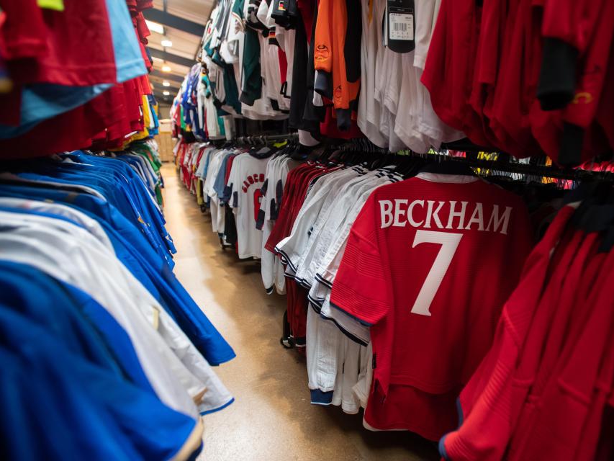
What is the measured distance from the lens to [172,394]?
532 millimetres

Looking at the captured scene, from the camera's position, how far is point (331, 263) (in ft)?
3.60

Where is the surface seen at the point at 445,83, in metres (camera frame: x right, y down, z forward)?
(0.37, -0.39, 0.84)

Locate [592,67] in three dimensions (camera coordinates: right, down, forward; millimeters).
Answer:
(489, -279, 530)

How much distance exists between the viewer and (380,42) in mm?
1177

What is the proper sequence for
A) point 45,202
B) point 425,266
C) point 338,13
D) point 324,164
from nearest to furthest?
point 45,202, point 425,266, point 338,13, point 324,164

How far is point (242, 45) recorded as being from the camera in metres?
2.18

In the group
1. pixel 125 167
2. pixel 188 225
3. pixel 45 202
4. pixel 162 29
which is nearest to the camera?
pixel 45 202

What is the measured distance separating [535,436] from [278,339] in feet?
5.54

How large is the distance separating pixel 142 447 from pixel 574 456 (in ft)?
2.32

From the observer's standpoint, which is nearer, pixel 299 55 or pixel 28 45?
pixel 28 45

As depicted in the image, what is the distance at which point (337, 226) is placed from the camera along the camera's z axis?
1.16 m

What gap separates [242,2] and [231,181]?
1.25 metres

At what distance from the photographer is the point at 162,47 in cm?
864

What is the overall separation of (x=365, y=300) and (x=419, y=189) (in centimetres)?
38

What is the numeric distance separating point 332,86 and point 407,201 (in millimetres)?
587

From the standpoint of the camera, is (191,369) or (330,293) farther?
(330,293)

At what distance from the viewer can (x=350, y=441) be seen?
1435mm

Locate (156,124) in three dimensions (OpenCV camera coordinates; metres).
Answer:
(-1.69, -1.20, 3.71)

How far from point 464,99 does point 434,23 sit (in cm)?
29

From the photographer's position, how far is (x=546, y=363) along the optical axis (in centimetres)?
62

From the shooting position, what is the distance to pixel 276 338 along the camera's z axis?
7.04 feet

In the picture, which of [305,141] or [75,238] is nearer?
[75,238]
